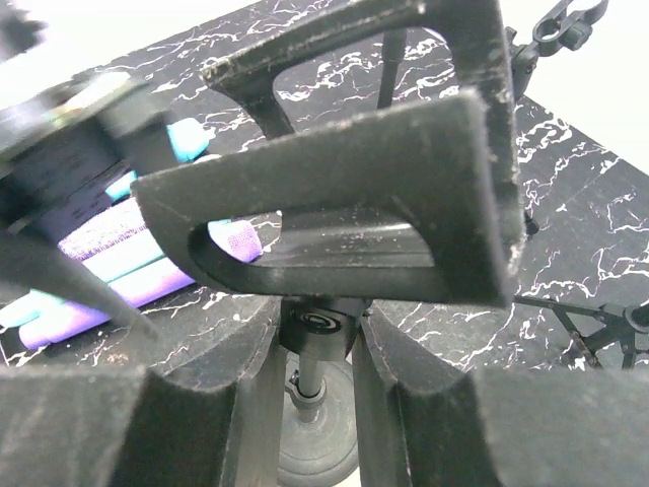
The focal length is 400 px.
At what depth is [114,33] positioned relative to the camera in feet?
2.042

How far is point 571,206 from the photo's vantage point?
0.470 m

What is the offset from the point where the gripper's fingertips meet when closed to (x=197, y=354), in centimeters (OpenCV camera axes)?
(-12.0, 8.2, 22.8)

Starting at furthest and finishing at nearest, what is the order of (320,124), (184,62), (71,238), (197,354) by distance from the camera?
(184,62) > (320,124) > (71,238) > (197,354)

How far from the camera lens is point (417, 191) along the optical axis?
1.81 inches

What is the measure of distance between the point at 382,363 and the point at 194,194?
49 millimetres

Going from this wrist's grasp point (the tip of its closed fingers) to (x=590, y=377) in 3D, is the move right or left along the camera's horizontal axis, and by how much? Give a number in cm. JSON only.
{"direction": "right", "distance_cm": 2.4}

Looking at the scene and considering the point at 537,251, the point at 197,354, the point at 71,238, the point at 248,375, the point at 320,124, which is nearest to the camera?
the point at 248,375

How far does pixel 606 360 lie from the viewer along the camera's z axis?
0.376 meters

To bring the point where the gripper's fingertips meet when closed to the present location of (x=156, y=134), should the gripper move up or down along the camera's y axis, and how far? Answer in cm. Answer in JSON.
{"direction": "up", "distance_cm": 6.7}

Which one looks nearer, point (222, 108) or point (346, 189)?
point (346, 189)

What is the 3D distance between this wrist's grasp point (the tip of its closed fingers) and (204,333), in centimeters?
27.3

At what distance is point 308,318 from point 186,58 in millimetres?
624

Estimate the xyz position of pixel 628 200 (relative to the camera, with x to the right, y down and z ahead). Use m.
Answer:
(0.366, -0.057, 0.474)

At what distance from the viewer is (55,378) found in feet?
0.108

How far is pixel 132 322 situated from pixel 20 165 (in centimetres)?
9.8

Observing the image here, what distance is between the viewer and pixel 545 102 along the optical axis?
0.557m

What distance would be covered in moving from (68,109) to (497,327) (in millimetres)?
385

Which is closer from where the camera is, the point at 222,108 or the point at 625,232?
the point at 625,232

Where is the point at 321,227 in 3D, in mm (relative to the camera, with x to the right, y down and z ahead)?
(-1, -4, 87)

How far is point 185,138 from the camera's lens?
46.2 centimetres

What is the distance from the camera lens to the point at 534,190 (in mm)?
482

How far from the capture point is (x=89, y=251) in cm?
40.5

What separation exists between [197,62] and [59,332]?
1.426ft

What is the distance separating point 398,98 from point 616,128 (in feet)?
0.923

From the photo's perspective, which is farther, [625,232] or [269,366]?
[625,232]

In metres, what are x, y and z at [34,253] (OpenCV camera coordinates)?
(-0.119, 0.002, 0.162)
